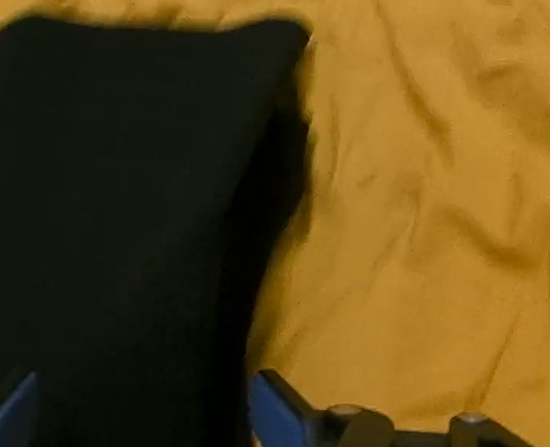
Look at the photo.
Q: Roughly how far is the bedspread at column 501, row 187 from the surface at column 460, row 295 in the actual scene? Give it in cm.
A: roughly 5.6 cm
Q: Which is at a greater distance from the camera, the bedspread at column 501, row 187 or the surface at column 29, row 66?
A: The surface at column 29, row 66 is more distant.
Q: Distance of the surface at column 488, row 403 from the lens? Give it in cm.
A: Somewhere near 18.6 cm.
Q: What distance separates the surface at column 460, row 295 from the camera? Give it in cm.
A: Close to 22.3 cm.
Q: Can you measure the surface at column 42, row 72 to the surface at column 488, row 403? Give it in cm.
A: Best guess: 29.6 cm.
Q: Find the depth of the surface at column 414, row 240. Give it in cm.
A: Around 24.9 cm.
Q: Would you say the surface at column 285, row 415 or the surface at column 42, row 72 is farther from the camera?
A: The surface at column 42, row 72.
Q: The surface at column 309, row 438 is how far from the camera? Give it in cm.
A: The surface at column 309, row 438 sits about 9.3 cm away.
